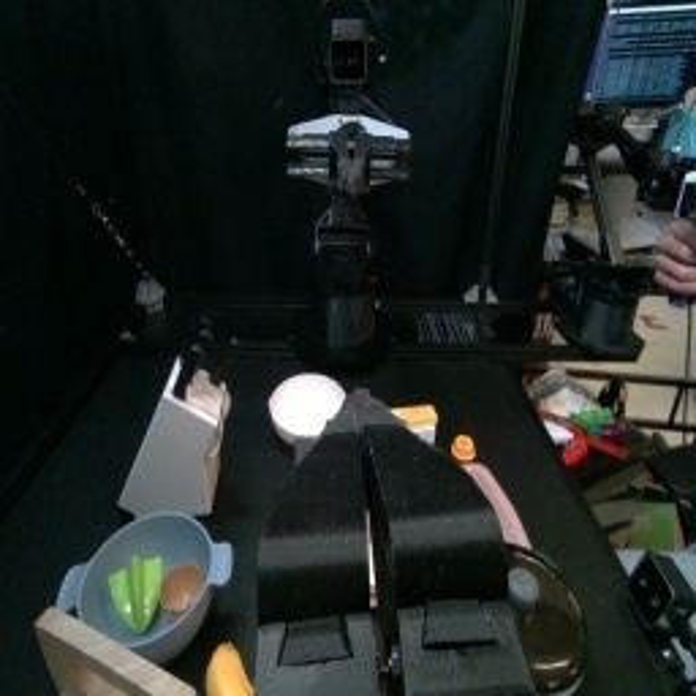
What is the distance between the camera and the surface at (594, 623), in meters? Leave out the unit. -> 0.436
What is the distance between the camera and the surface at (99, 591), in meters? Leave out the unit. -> 0.390
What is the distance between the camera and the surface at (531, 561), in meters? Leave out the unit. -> 0.389
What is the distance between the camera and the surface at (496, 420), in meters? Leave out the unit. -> 0.665
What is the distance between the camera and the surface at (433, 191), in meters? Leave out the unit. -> 0.904
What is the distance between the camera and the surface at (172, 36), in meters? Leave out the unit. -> 0.803
